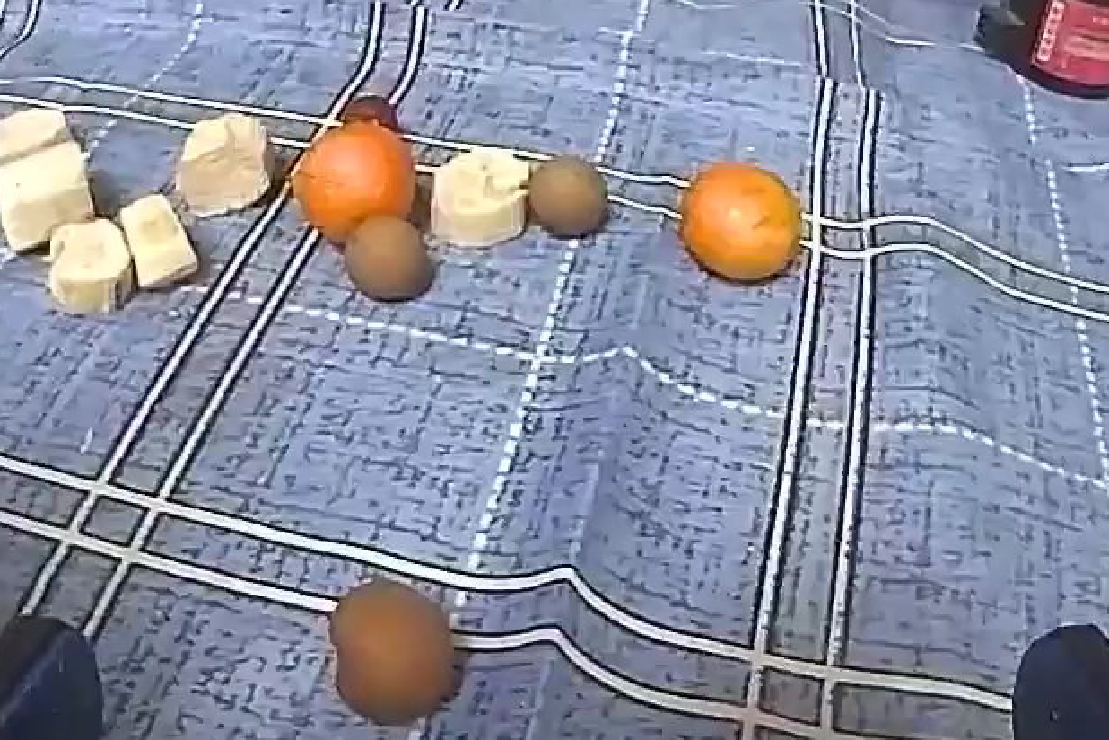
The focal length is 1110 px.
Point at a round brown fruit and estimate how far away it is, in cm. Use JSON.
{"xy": [393, 658], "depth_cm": 19.3}
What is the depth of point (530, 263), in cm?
30.3
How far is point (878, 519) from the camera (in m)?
0.243
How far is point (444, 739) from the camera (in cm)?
19.7
